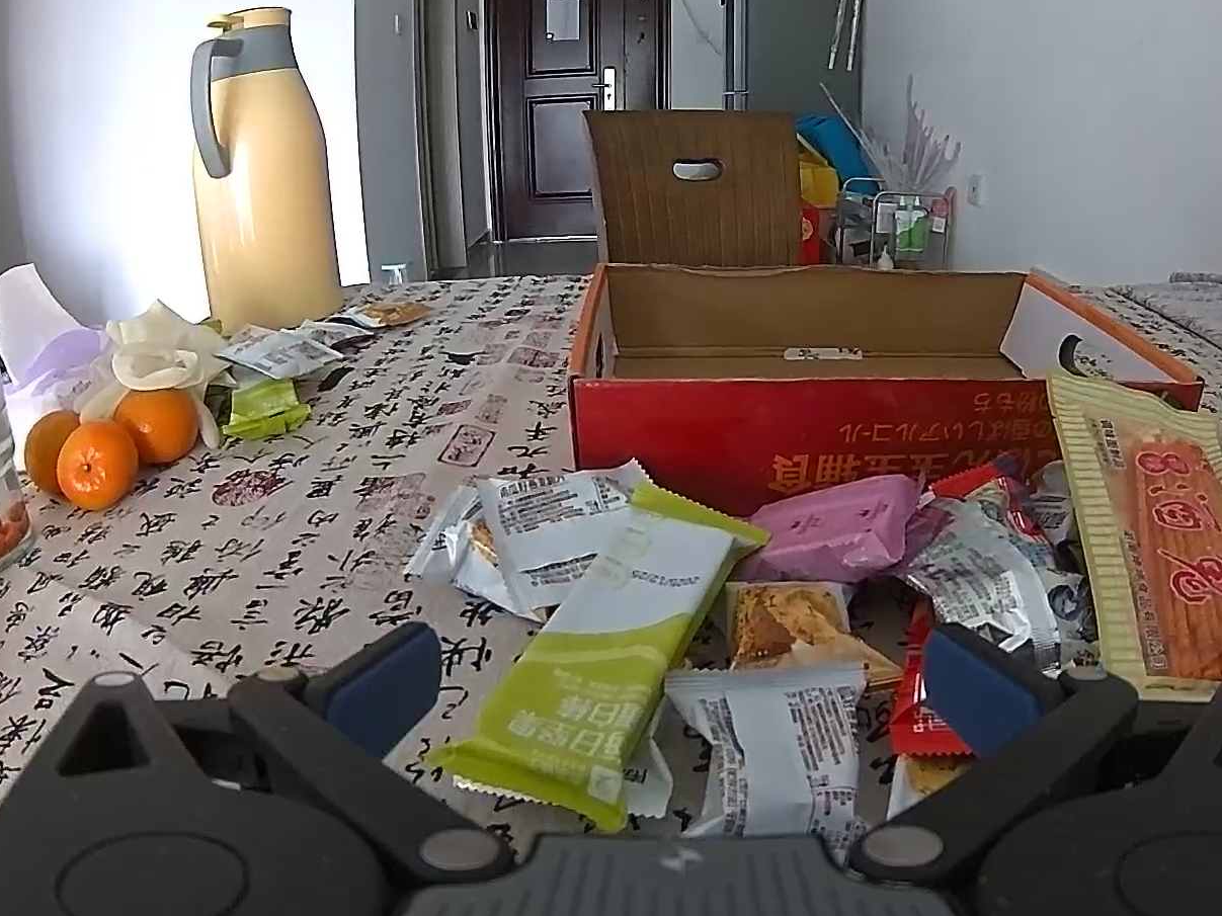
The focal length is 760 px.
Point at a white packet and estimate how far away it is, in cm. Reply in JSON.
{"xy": [782, 731], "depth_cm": 20.1}
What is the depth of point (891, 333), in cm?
54.3
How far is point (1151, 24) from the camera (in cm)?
103.0
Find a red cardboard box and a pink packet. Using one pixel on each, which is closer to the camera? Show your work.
Red cardboard box: at (753, 388), depth ≈ 31.6 cm
Pink packet: at (838, 534), depth ≈ 26.7 cm
Comparison: 26.7 < 31.6
Closer to the camera: pink packet
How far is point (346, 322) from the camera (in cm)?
62.1
